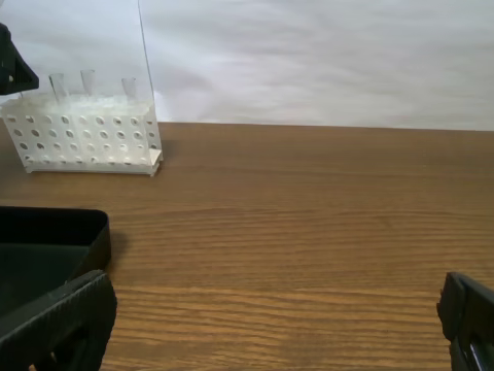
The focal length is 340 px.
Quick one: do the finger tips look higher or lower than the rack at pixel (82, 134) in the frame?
In the frame, the finger tips appear lower than the rack at pixel (82, 134).
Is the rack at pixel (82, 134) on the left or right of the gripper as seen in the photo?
left
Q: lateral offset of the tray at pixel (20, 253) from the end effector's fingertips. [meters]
About 0.267 meters to the left.
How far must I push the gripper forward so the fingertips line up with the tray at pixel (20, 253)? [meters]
0.156 meters from the fingertips.
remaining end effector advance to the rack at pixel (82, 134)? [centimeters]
That'd be 31.3 centimeters.
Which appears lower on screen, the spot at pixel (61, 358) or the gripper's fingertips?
The spot at pixel (61, 358) is lower in the photo.
